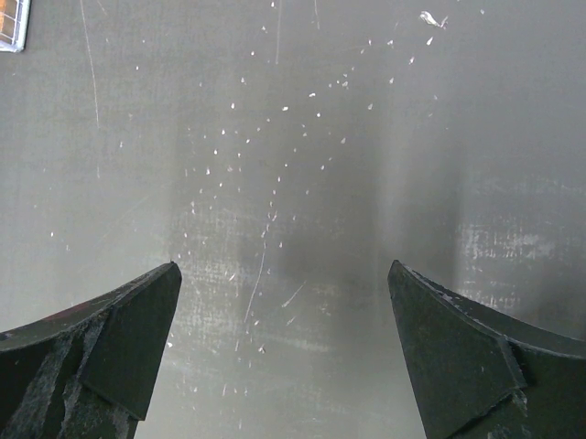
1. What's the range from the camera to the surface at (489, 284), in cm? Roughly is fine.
16 centimeters
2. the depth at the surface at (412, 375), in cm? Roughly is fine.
12 centimeters
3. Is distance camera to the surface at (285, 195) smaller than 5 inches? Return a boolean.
False
